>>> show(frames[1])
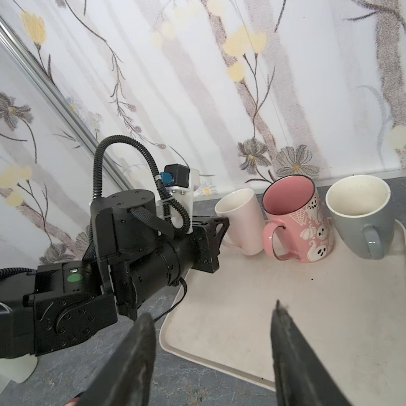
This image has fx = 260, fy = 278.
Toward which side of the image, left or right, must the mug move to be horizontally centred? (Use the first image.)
left
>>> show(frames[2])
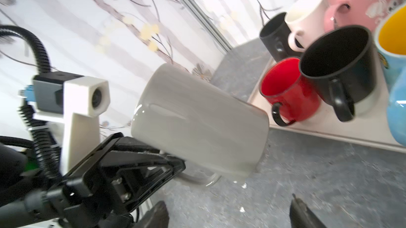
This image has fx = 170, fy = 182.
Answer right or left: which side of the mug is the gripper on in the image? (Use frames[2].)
left
